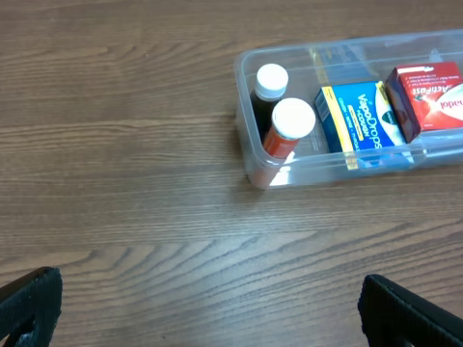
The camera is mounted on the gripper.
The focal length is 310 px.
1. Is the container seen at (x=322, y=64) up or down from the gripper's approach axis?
For pointing at the container seen at (x=322, y=64), the required vertical shift in the tool frame is up.
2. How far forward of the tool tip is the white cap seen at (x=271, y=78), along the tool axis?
That'd be 22.9 cm.
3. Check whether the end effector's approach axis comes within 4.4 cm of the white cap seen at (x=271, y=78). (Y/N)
N
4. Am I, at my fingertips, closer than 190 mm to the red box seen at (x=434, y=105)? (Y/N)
N
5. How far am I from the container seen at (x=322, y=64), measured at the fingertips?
It measures 32.9 cm.
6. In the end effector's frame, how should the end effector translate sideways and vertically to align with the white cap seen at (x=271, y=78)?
It's 5.7 cm to the right and 2.4 cm up in the gripper's frame.
